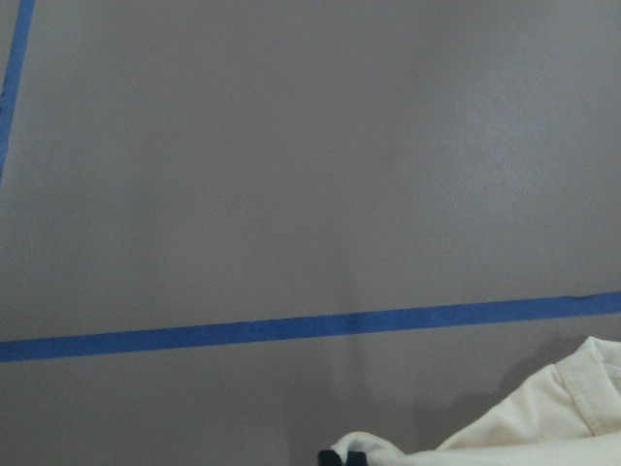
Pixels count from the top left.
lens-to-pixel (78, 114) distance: 0.270 meters
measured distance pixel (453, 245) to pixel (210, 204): 0.130 meters
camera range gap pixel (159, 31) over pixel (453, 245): 0.059 meters
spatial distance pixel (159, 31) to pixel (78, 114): 0.074 meters
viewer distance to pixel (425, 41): 0.274 meters
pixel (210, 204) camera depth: 0.245 meters
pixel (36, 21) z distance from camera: 0.297 meters
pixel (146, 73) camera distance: 0.277 meters
